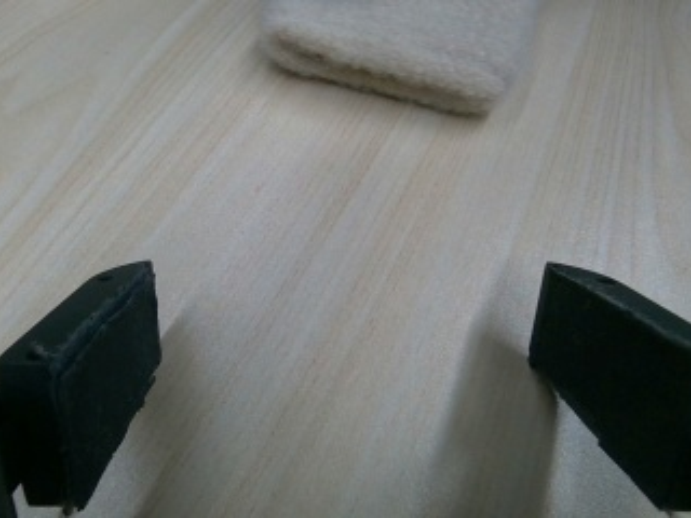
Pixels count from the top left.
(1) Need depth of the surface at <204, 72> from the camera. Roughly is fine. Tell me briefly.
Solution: Depth: 139 mm.
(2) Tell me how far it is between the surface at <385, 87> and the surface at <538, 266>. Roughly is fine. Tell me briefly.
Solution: Straight line: 66 mm.
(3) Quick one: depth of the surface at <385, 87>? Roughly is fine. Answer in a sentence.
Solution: The surface at <385, 87> sits about 137 mm away.
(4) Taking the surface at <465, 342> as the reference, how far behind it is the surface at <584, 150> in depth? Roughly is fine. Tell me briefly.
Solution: Around 30 mm deeper.
